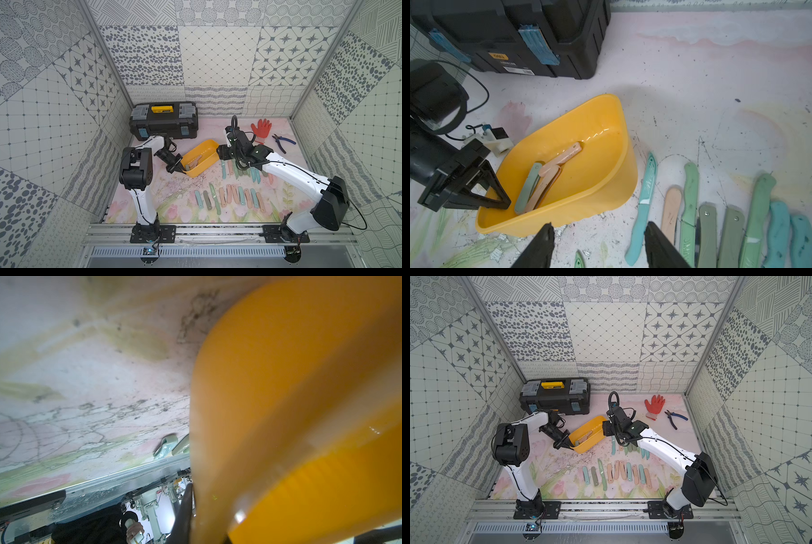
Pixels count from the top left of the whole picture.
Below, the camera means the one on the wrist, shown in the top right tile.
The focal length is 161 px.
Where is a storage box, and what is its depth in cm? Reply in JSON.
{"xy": [605, 196], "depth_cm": 18.2}
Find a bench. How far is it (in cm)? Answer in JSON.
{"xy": [692, 99], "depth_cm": 30.0}
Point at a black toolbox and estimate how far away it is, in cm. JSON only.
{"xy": [508, 37], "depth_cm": 29.9}
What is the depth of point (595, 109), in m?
0.275
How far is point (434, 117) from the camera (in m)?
0.225
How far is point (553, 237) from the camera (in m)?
0.097
